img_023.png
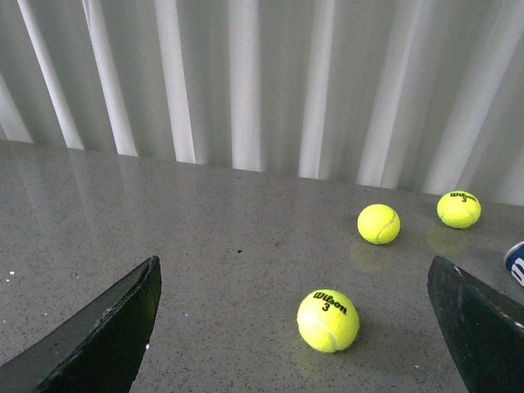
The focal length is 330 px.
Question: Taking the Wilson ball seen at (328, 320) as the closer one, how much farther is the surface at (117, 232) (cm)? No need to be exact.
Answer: 20 centimetres

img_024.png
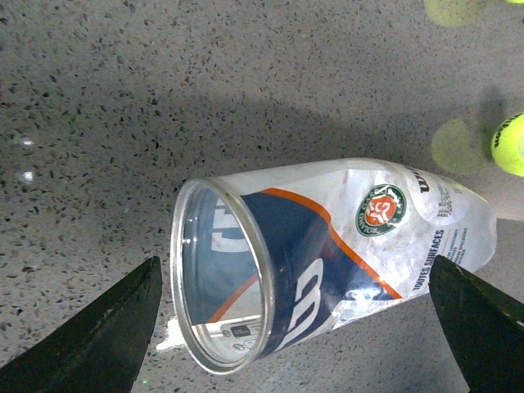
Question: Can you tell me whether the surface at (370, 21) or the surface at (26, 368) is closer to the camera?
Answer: The surface at (26, 368)

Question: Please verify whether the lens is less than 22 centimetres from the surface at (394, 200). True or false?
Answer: True

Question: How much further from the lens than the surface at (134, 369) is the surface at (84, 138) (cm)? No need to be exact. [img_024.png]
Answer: 5 centimetres

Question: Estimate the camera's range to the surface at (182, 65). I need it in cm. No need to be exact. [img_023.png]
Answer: 66 centimetres

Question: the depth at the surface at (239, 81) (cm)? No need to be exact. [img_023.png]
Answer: 66 centimetres

